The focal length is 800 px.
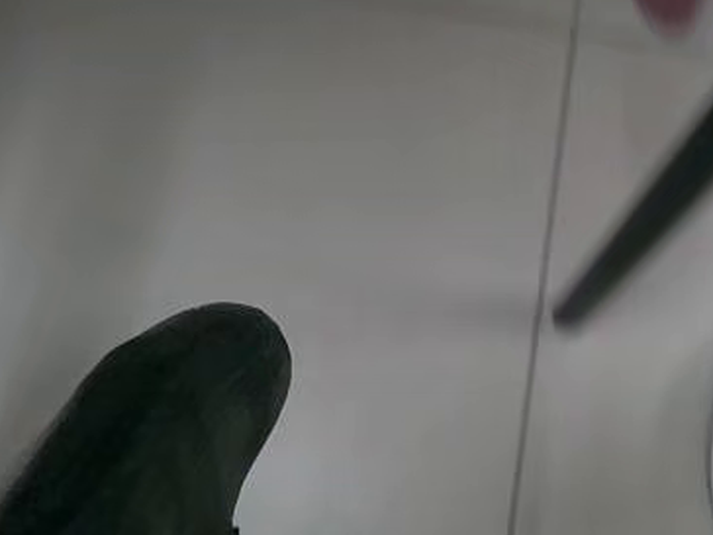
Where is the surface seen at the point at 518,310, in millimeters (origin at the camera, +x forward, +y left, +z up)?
(692, -142, -37)

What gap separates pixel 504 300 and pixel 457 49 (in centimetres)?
30.0

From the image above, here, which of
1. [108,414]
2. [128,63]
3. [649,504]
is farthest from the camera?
[128,63]

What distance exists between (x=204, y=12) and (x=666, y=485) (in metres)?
0.67

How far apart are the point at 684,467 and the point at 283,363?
2.029 feet

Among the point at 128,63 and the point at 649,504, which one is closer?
the point at 649,504

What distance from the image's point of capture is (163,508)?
2.76 inches

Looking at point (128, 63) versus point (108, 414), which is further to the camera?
point (128, 63)

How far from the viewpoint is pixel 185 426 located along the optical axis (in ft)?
0.25

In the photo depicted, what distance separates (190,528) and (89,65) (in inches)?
34.12

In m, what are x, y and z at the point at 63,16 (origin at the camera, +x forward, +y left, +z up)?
(0.889, 0.313, 0.271)

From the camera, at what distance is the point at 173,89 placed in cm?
85.3

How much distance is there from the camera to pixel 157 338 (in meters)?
0.09

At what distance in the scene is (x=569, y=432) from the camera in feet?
2.14

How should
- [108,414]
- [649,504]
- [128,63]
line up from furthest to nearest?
[128,63] → [649,504] → [108,414]

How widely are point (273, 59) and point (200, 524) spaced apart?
821mm

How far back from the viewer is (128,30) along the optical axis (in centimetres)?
88.0

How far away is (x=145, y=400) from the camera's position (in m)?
0.07

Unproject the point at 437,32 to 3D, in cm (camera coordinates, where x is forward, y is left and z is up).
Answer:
(85.1, -8.8, 25.5)

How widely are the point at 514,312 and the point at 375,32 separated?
1.176 ft

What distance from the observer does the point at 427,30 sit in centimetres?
85.4

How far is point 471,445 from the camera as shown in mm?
650
